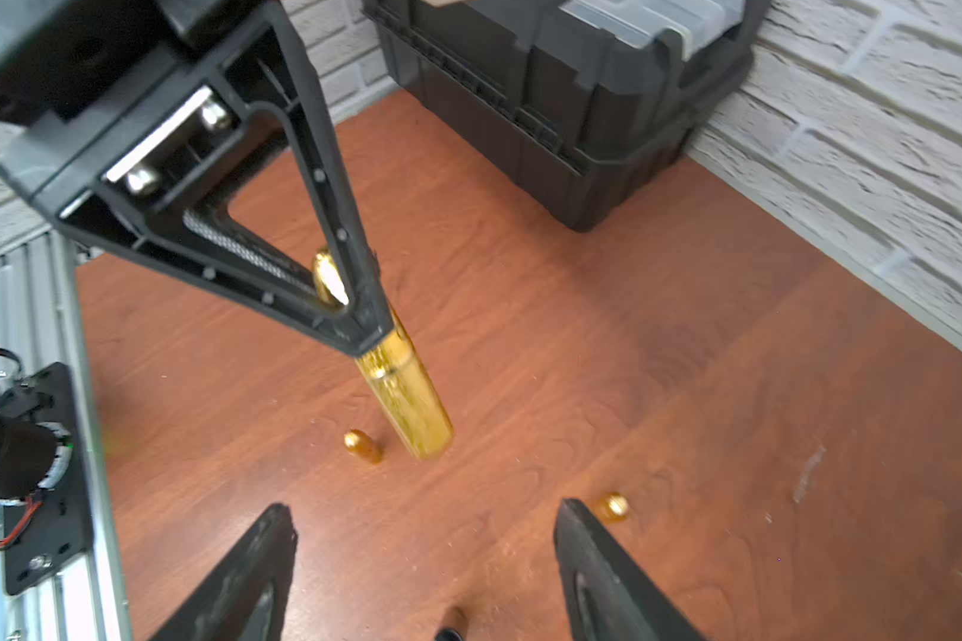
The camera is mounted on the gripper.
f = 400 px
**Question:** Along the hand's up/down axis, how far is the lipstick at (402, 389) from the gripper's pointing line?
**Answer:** Just 0.004 metres up.

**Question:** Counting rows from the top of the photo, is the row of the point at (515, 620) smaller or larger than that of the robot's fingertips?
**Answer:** The row number is larger for the point at (515, 620).

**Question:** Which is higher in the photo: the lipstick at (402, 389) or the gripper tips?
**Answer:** In the photo, the lipstick at (402, 389) appears higher than the gripper tips.

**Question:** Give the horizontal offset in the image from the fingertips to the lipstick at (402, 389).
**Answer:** 0.010 metres left, more or less.

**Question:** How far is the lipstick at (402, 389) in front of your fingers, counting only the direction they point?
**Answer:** 0.042 metres or so.

